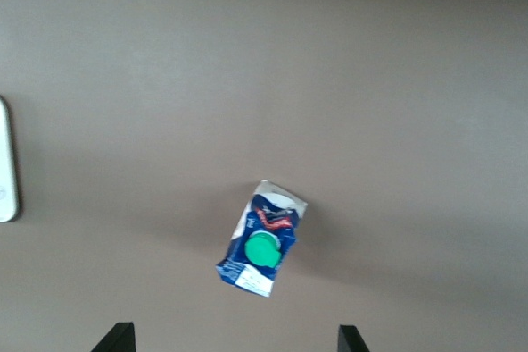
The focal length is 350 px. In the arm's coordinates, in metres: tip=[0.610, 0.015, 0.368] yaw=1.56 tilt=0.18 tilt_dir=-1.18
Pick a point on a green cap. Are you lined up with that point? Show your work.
Green cap: at (261, 247)
Where the gripper would land: (281, 232)
Error right in the image ≈ -0.018 m
Error up in the image ≈ -0.011 m
Image right, in the arm's axes = (cos(yaw), sin(yaw)) = (cos(1.56), sin(1.56)) = (0.011, 1.000)
Image up, in the arm's axes = (-sin(yaw), cos(yaw)) = (-1.000, 0.011)
Move = error right × image right + error up × image up = -0.018 × (0.011, 1.000) + (-0.011) × (-1.000, 0.011) = (0.011, -0.018) m
New position = tip + move = (0.610, 0.015) + (0.011, -0.018) = (0.621, -0.003) m
Length of the move = √(0.011² + (-0.018)²) = 0.021 m
Lined up (within 0.02 m)? 0.021 ≥ 0.02, so no
